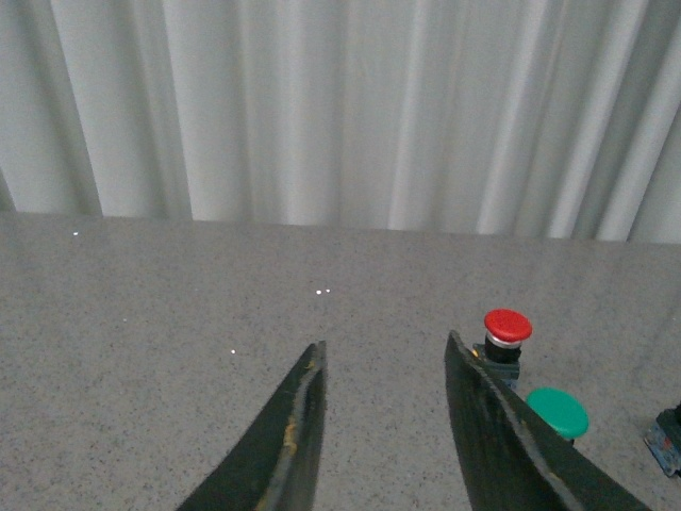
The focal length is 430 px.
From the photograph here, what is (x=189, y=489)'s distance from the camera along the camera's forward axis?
29.8cm

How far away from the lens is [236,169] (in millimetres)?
671

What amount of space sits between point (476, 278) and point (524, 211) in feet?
0.649

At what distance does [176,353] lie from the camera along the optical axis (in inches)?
16.50

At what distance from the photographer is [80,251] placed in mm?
599

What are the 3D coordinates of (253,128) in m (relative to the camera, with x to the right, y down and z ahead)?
(-0.132, -0.204, 0.646)

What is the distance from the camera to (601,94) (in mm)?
579

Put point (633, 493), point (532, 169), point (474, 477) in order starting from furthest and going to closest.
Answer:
point (532, 169), point (633, 493), point (474, 477)

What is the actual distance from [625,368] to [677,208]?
381 millimetres

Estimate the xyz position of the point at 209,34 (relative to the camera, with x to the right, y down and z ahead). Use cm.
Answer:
(-17.8, -30.8, 57.1)

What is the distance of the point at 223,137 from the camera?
64.2cm

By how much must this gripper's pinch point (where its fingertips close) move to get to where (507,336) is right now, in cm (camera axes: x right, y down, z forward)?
(12.5, 3.9, 23.9)

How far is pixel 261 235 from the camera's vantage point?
66.0 centimetres

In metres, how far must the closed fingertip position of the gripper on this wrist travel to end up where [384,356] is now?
0.333

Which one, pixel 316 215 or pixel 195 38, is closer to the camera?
pixel 195 38

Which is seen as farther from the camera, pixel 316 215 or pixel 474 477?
pixel 316 215

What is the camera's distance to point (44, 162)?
2.204 ft

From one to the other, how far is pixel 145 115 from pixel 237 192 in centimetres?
17.8

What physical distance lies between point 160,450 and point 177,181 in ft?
1.571

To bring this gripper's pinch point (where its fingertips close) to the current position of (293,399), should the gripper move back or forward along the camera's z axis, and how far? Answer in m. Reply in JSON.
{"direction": "back", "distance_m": 0.027}

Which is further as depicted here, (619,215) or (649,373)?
(619,215)

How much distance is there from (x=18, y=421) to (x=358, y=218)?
50.0 cm

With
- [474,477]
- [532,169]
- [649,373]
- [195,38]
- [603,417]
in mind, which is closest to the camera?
[474,477]

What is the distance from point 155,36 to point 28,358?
44.1cm

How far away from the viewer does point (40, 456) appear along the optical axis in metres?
0.318

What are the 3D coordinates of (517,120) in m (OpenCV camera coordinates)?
(0.250, -0.199, 0.595)

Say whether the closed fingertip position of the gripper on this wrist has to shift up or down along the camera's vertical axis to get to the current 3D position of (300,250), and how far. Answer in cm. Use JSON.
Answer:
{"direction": "up", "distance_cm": 3.8}
